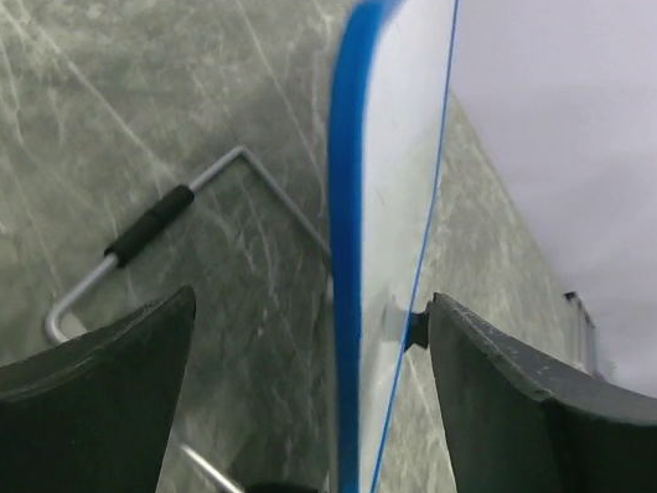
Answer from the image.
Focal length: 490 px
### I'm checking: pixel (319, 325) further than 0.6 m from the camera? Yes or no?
No

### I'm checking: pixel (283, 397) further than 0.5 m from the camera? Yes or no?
No

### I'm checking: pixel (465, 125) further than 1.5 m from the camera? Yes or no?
No

